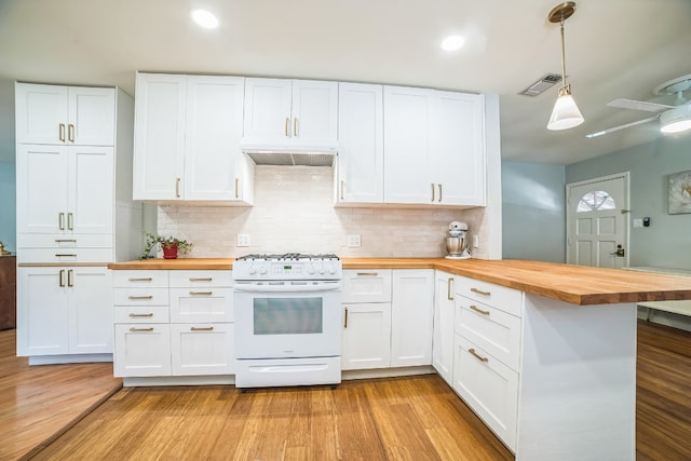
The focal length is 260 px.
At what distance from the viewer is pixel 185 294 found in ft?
6.17

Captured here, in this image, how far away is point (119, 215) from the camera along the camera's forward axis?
89.0 inches

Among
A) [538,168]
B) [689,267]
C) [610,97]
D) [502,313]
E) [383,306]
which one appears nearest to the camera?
[502,313]

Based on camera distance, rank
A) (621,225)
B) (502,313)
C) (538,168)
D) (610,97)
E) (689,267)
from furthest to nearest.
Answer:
(538,168), (621,225), (689,267), (610,97), (502,313)

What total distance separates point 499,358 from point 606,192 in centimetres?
454

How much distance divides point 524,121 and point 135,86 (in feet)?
12.7

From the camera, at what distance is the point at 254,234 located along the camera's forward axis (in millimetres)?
2510

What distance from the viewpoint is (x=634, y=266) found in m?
3.70

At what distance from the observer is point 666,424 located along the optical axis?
5.07 ft

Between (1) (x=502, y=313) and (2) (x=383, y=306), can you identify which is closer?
(1) (x=502, y=313)

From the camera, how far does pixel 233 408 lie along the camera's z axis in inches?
67.2

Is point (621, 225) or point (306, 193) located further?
point (621, 225)

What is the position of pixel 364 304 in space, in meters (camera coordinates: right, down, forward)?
(0.15, 0.57, 2.00)

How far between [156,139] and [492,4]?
2505 millimetres

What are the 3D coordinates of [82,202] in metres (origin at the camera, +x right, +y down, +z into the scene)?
(-2.26, -0.24, 2.23)

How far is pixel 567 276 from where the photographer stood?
1331 millimetres

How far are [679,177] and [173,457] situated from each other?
576 centimetres

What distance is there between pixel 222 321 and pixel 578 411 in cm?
210

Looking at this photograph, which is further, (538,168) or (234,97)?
(538,168)

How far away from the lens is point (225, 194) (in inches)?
84.6

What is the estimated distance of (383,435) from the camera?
1.48m

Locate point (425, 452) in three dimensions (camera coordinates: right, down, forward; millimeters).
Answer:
(421, 1163, 1358)

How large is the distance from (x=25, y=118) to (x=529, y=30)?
3.89 metres
